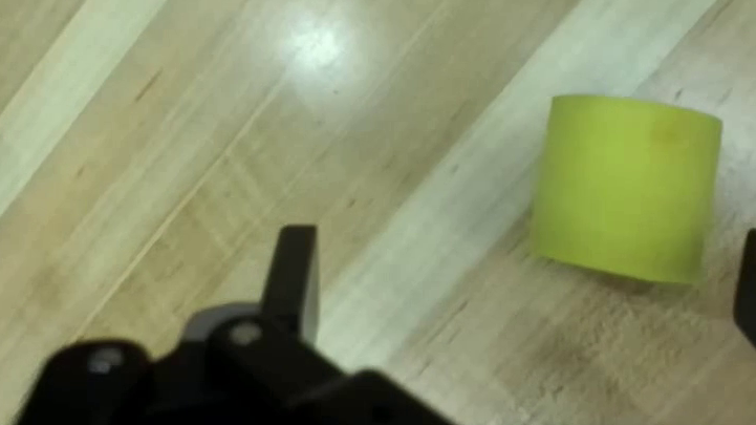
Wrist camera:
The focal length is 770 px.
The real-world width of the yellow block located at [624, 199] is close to 3.6 cm.
